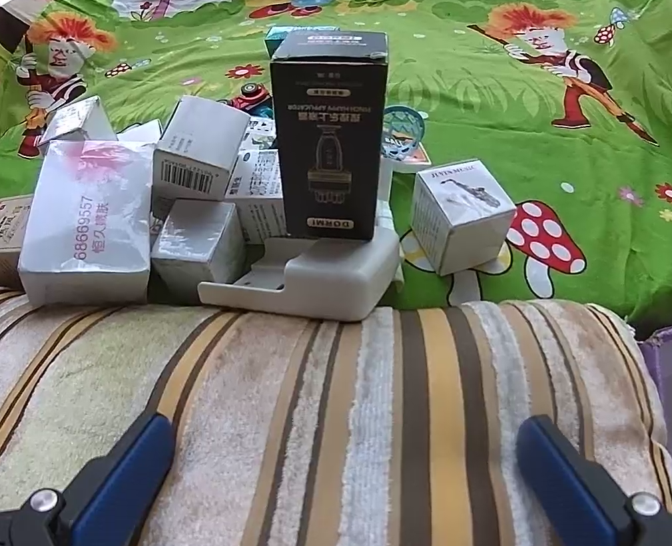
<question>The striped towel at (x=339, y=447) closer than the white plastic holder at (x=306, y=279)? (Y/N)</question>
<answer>Y</answer>
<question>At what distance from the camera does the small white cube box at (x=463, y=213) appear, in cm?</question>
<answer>I'd say 18.8 cm.</answer>
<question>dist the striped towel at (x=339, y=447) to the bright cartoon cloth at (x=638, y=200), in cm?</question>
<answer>Estimated: 28.1 cm.</answer>
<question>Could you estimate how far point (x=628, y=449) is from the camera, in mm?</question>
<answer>92 mm, roughly.</answer>
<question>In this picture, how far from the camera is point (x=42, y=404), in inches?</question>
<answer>It's about 4.3 in away.</answer>
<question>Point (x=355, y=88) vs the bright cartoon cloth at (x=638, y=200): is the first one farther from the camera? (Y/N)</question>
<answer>N</answer>
